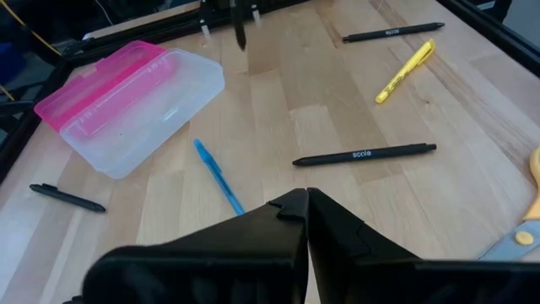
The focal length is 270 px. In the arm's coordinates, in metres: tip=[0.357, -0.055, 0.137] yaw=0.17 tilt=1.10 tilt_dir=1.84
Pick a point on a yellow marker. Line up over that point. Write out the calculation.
Yellow marker: at (426, 50)
Going straight down, the gripper lands at: (320, 301)
Gap right in the image ≈ 0.175 m
Gap up in the image ≈ 0.287 m
Image right, in the arm's axes = (cos(yaw), sin(yaw)) = (cos(0.17), sin(0.17)) = (0.986, 0.169)
Image up, in the arm's axes = (-sin(yaw), cos(yaw)) = (-0.169, 0.986)
Move = gap right × image right + gap up × image up = 0.175 × (0.986, 0.169) + 0.287 × (-0.169, 0.986) = (0.124, 0.313) m
Target = tip + move = (0.357, -0.055) + (0.124, 0.313) = (0.481, 0.258) m
Length of the move = √(0.124² + 0.313²) = 0.337 m
Lined up already (within 0.02 m)? 0.337 ≥ 0.02, so no
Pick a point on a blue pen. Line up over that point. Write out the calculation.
Blue pen: at (205, 155)
Going straight down, the gripper lands at: (320, 301)
Gap right in the image ≈ -0.119 m
Gap up in the image ≈ 0.163 m
Image right, in the arm's axes = (cos(yaw), sin(yaw)) = (cos(0.17), sin(0.17)) = (0.986, 0.169)
Image up, in the arm's axes = (-sin(yaw), cos(yaw)) = (-0.169, 0.986)
Move = gap right × image right + gap up × image up = -0.119 × (0.986, 0.169) + 0.163 × (-0.169, 0.986) = (-0.145, 0.141) m
Target = tip + move = (0.357, -0.055) + (-0.145, 0.141) = (0.212, 0.086) m
Length of the move = √((-0.145)² + 0.141²) = 0.202 m
Lined up already (within 0.02 m)? 0.202 ≥ 0.02, so no
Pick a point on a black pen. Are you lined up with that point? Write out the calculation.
Black pen: at (45, 189)
Going straight down, the gripper lands at: (320, 301)
Gap right in the image ≈ -0.340 m
Gap up in the image ≈ 0.144 m
Image right, in the arm's axes = (cos(yaw), sin(yaw)) = (cos(0.17), sin(0.17)) = (0.986, 0.169)
Image up, in the arm's axes = (-sin(yaw), cos(yaw)) = (-0.169, 0.986)
Move = gap right × image right + gap up × image up = -0.340 × (0.986, 0.169) + 0.144 × (-0.169, 0.986) = (-0.360, 0.085) m
Target = tip + move = (0.357, -0.055) + (-0.360, 0.085) = (-0.003, 0.030) m
Length of the move = √((-0.360)² + 0.085²) = 0.370 m
Lined up (within 0.02 m)? 0.370 ≥ 0.02, so no
